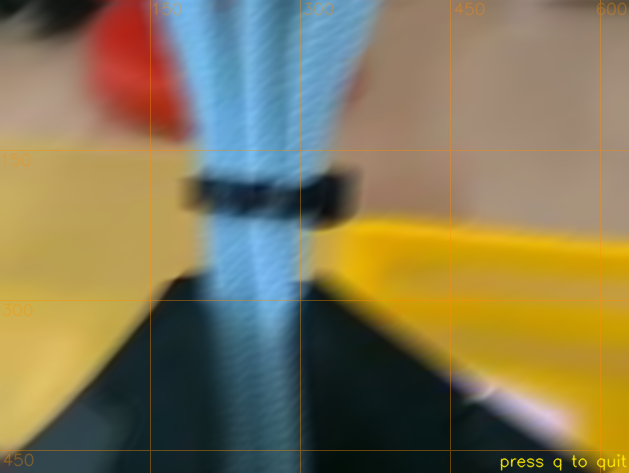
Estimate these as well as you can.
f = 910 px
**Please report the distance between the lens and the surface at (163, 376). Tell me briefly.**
Somewhere near 7.6 centimetres.

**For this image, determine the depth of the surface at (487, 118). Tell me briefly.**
Its depth is about 47.0 centimetres.

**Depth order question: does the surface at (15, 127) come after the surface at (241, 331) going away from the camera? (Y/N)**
Y

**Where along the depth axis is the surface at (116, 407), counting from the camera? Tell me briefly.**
The depth is 7.0 centimetres.

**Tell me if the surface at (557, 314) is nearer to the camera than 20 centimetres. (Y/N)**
N

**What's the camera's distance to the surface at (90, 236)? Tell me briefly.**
Looks like 34.2 centimetres.

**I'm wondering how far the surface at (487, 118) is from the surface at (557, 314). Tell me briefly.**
Estimated: 17.1 centimetres.

